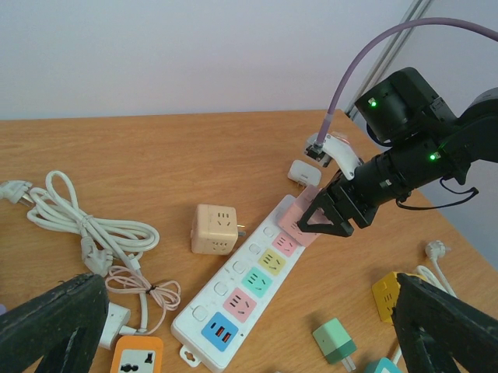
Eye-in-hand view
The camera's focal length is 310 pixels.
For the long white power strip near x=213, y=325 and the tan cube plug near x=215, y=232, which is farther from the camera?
The tan cube plug.
